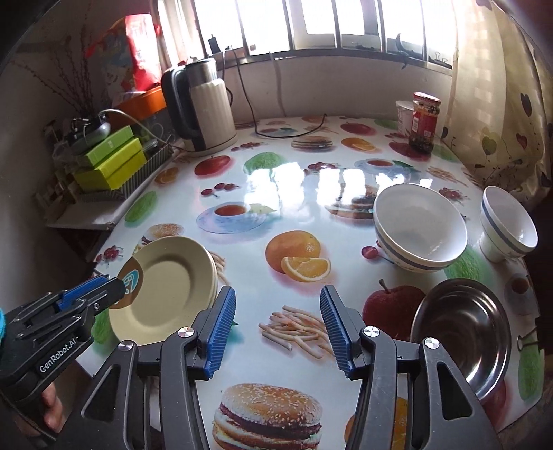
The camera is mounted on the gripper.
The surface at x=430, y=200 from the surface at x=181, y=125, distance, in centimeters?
45.0 centimeters

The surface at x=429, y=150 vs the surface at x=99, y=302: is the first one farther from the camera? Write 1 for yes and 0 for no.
1

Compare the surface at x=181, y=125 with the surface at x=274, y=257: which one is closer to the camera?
The surface at x=274, y=257

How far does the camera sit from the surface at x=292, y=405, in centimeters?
13.8 centimeters

